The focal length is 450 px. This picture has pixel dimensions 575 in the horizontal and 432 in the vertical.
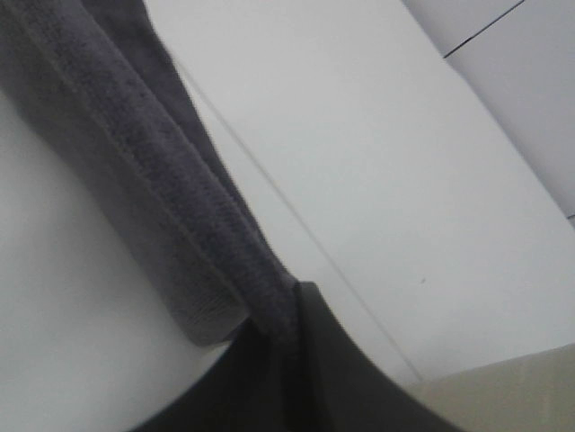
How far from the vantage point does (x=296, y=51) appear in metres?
0.519

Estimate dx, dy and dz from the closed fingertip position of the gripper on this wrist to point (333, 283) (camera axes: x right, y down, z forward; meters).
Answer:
(0.041, 0.043, 0.284)

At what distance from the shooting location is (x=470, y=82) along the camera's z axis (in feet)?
2.451

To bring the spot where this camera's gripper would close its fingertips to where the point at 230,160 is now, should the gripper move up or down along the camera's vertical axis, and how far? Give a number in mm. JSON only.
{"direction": "up", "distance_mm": 65}

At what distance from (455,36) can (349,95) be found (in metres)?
0.286

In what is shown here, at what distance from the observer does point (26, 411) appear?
0.734ft

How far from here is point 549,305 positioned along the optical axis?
26.42 inches

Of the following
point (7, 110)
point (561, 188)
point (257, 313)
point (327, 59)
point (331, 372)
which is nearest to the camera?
point (331, 372)

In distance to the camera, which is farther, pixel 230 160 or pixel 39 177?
pixel 230 160

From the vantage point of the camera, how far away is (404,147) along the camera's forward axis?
1.938 ft

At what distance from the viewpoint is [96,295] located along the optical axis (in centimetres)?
26.9

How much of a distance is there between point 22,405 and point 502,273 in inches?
22.68

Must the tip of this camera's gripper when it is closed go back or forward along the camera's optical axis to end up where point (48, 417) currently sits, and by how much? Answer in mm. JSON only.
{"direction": "forward", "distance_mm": 109}

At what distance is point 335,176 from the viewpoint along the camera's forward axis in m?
0.474

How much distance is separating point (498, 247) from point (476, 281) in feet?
0.332

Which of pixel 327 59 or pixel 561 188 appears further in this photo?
pixel 561 188

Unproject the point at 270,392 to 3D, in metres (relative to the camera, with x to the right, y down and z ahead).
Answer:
(-0.003, 0.030, 0.070)

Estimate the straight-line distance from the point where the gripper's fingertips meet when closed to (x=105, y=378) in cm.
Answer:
18.1

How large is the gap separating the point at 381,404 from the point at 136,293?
24.5 cm

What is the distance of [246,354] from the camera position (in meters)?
0.083

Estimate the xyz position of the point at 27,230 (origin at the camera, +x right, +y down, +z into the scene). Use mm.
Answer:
(-148, 17, 259)

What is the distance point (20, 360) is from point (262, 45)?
0.370 m

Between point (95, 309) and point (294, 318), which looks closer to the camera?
point (294, 318)

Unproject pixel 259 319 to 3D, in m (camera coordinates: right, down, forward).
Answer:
(-0.006, 0.025, 0.096)

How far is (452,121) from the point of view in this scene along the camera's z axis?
722 millimetres

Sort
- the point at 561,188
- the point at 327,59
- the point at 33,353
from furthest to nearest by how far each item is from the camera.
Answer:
the point at 561,188 > the point at 327,59 > the point at 33,353

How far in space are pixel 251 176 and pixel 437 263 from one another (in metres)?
0.265
